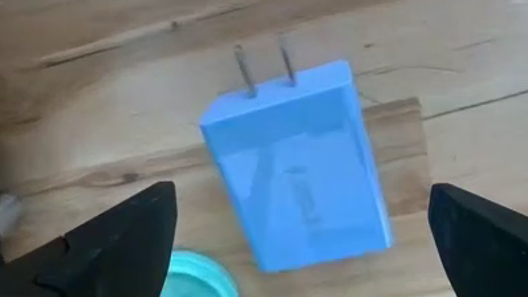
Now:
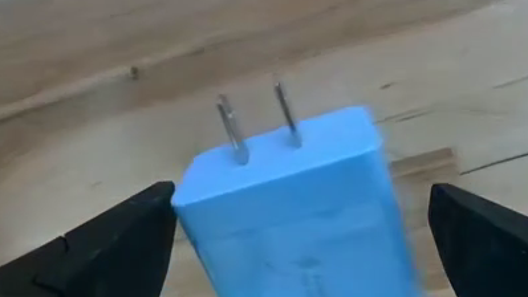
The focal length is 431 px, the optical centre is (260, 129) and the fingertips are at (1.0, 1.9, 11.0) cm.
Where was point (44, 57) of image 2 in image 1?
[105, 11]
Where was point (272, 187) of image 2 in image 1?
[275, 111]
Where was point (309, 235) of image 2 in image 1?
[300, 149]
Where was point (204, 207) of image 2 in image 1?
[223, 128]
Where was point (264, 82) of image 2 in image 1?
[272, 39]
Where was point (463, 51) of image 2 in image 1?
[426, 21]
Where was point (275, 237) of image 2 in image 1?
[275, 149]
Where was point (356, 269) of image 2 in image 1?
[332, 178]
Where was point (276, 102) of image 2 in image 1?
[280, 56]
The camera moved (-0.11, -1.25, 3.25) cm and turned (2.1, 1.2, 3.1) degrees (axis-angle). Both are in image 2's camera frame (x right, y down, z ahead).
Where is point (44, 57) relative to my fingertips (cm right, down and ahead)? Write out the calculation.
Match in image 1: (105, 11)
Lens distortion: small
Without the rotation = (105, 11) rotated by (-2.1, -1.2, -3.1) degrees = (90, 36)
Parallax in x = 90 − 44 = 46 px
Pixels from centre = 90 − 260 = -170 px
Depth = (focal length × move right − pixels from centre × move ahead) ÷ parallax = (431 × (-0.11) − (-170) × 3.25) ÷ 46 = (-47.41 − (-552.5)) ÷ 46 = 505.09 ÷ 46 = 11.0 cm
Right of the camera = (x − centre x) × depth ÷ focal length = (44 − 260) × 11.0 ÷ 431 = -5.5 cm
Down from the camera = (y − centre y) × depth ÷ focal length = (57 − 129) × 11.0 ÷ 431 = -1.8 cm
From the fingertips = (right, down, depth) − fingertips = (-5.5, -1.8, 11.0) − (1.0, 1.9, 11.0) = (-6.5, -3.7, 0.0) cm
Between the fingers? no
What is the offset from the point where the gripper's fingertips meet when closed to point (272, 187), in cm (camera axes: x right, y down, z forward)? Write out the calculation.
Match in image 1: (275, 111)
Lens distortion: small
Without the rotation = (275, 111) rotated by (-2.1, -1.2, -3.1) degrees = (265, 126)
Parallax in y = 126 − 187 = -61 px
Pixels from centre = 126 − 129 = -3 px
Depth = (focal length × move down − pixels from centre × move ahead) ÷ parallax = (431 × (-1.25) − (-3) × 3.25) ÷ (-61) = (-538.75 − (-9.75)) ÷ (-61) = -529 ÷ (-61) = 8.7 cm
Right of the camera = (x − centre x) × depth ÷ focal length = (272 − 260) × 8.7 ÷ 431 = 0.2 cm
Down from the camera = (y − centre y) × depth ÷ focal length = (187 − 129) × 8.7 ÷ 431 = 1.2 cm
From the fingertips = (right, down, depth) − fingertips = (0.2, 1.2, 8.7) − (1.0, 1.9, 11.0) = (-0.8, -0.7, -2.3) cm
Between the fingers? maybe
